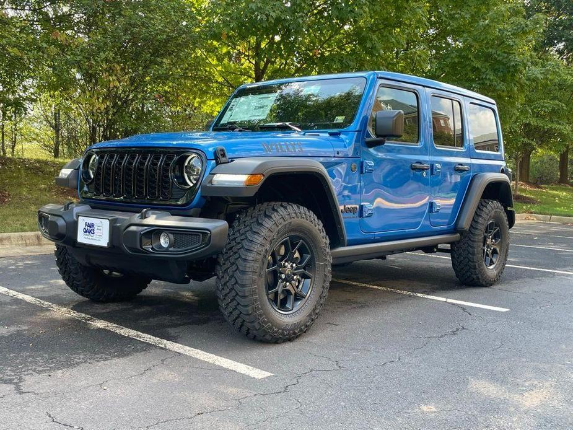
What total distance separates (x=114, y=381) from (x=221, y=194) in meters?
1.25

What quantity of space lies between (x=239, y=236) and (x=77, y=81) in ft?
29.8

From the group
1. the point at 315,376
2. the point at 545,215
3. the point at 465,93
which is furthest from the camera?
the point at 545,215

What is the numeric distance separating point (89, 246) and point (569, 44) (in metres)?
25.1

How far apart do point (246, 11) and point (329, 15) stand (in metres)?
1.74

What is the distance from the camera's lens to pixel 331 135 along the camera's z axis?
4.64 metres

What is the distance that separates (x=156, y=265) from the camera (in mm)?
3859

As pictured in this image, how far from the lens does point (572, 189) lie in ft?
92.0

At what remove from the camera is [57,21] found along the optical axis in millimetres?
12234

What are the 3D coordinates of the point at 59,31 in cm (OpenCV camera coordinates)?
(-425, -343, 1080)

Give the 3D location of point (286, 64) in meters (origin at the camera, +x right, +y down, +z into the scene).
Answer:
(0.00, -3.20, 12.27)

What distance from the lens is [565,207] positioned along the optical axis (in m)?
19.5

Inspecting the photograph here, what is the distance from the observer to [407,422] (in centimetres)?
280

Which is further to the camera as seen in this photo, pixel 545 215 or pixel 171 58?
pixel 545 215

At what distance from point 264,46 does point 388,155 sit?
26.4ft

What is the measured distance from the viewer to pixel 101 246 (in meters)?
3.82

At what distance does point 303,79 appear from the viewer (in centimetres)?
521

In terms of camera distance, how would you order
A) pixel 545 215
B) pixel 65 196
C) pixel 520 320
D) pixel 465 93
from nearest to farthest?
1. pixel 520 320
2. pixel 465 93
3. pixel 65 196
4. pixel 545 215

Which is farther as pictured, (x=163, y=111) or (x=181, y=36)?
(x=163, y=111)

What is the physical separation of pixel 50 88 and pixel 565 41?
69.6ft

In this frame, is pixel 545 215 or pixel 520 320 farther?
pixel 545 215

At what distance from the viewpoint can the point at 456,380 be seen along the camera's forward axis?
3.39m

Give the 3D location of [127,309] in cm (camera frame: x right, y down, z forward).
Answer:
(-135, 80, 489)
